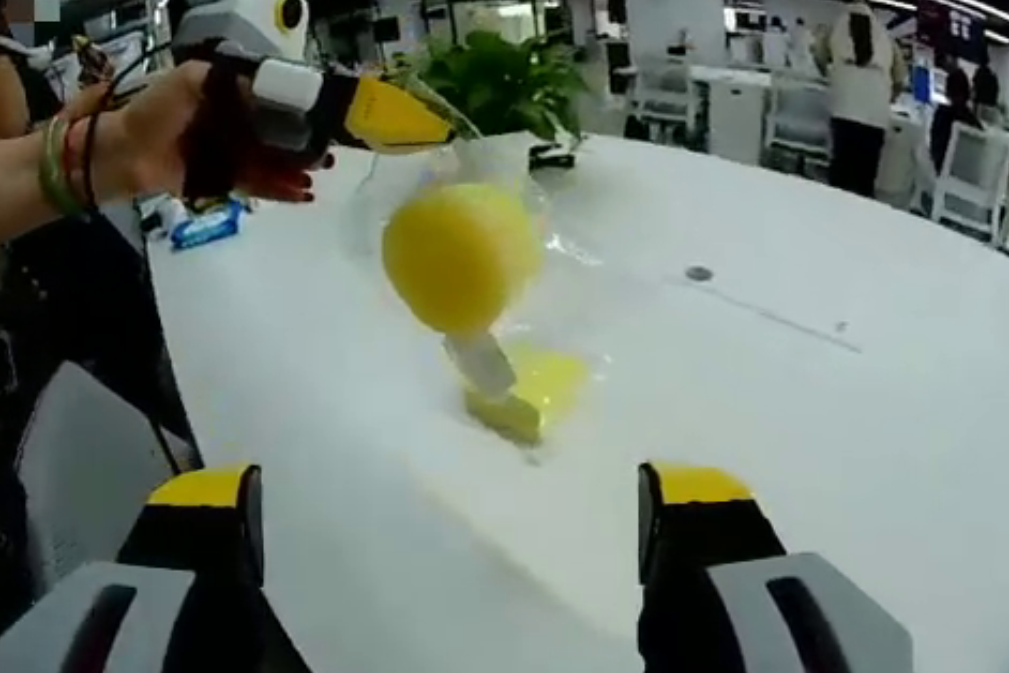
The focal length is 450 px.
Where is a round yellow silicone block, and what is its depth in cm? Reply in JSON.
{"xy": [461, 245], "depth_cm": 21.6}
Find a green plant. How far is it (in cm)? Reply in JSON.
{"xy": [515, 86], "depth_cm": 75.0}
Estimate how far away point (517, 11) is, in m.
5.287
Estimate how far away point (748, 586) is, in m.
0.046
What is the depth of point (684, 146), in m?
2.904
